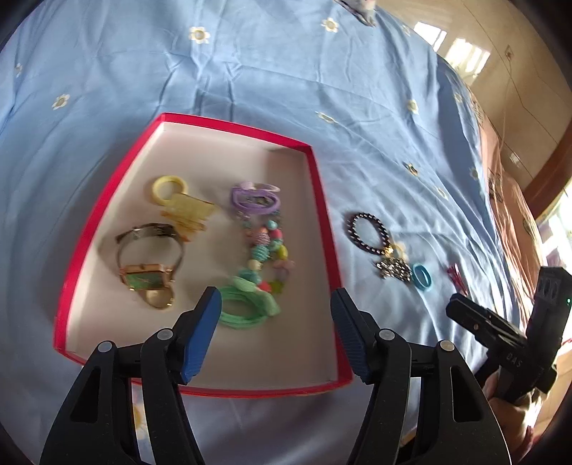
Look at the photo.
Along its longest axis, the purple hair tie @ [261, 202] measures 49 mm.
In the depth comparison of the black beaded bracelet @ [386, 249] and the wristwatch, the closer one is the wristwatch.
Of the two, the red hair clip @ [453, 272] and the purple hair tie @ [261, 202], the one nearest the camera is the purple hair tie.
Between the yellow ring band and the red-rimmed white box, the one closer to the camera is the red-rimmed white box.
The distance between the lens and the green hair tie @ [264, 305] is 161 mm.
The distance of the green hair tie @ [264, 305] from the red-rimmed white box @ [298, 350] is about 47 mm.
